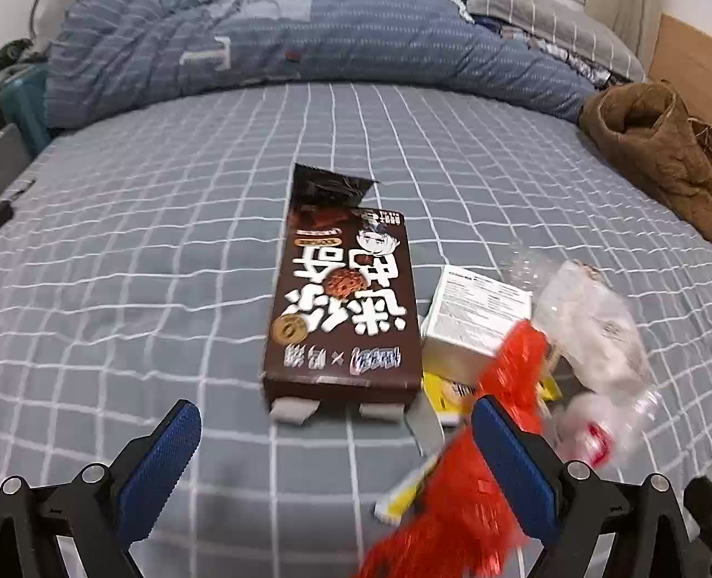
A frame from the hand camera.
Operator: Point (121,145) and point (247,202): which is further from the camera?
Robot: point (121,145)
Operator: Point (451,185) and point (120,82): how much farther off is the second one?
Robot: around 15.1 cm
Operator: Could you tell me how far apart point (247,202) and point (121,145) really are?
Robot: around 41.3 cm
Operator: From the viewpoint of this shot, is point (386,339) under 14 cm away?
Robot: no
